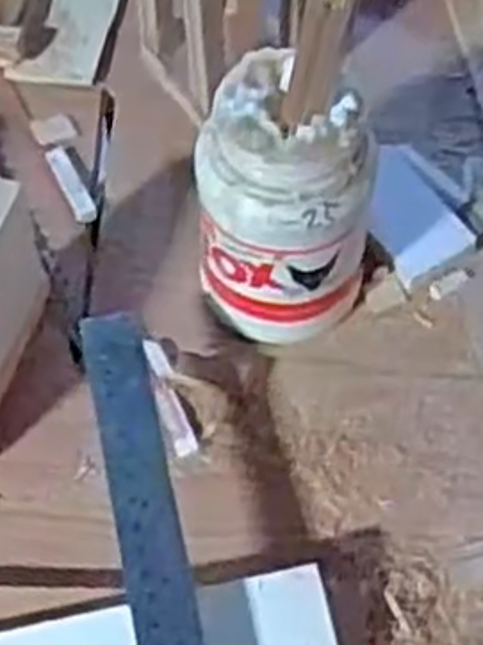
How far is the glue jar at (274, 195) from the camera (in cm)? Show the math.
Opposite edges: (284, 47), (284, 345)
Physical size ≈ 13.5 cm
Size in pixels = 345 - 47 = 298 px
Focal length ≈ 1180 px
Depth = focal length × physical size / size in pixels = 1180 × 13.5 / 298 = 53.5 cm
